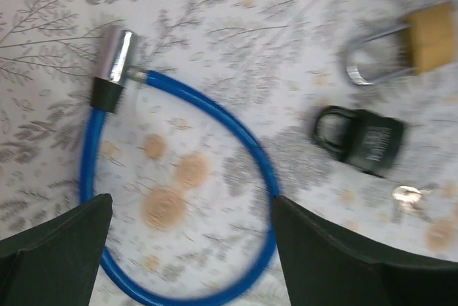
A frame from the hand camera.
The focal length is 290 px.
Compared with the left side of the image, does the right side show more or less of the brass padlock at (425,29)?
more
Imagine wiping the image blank with a sideways stroke beginning at the right border. Does the black padlock at (366,148) vanish ahead of the centre point?
yes
